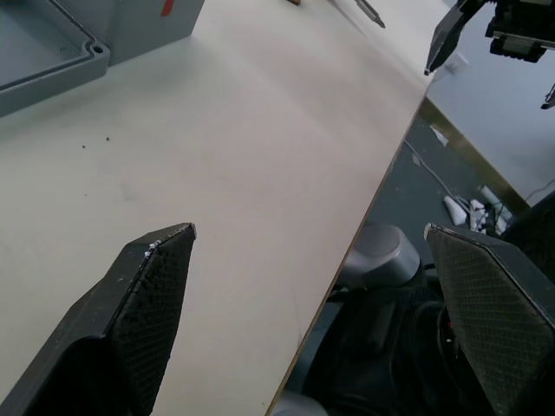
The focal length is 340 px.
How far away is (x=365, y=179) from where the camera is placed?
268mm

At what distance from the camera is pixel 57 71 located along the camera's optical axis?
17.2 centimetres

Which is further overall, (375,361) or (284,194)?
(375,361)

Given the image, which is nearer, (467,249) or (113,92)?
(467,249)

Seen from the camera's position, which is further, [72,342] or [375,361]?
[375,361]

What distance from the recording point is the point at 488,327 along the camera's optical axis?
0.072m

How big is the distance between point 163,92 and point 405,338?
29.2 cm

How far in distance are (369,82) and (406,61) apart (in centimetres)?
11.8

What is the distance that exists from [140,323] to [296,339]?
0.124 metres

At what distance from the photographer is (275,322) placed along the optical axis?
17.3 centimetres

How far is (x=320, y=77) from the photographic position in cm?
31.1

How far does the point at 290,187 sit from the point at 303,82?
11.7 centimetres

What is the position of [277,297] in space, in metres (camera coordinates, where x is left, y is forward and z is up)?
(0.001, 0.180, -0.048)

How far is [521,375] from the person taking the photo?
0.062 metres

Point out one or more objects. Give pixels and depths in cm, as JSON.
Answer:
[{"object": "lid", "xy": [39, 61], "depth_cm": 17.5}]

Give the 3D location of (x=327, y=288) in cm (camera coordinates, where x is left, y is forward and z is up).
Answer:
(-2.9, 19.9, -4.7)

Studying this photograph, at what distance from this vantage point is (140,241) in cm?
7.8

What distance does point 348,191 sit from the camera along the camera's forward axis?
0.252 meters
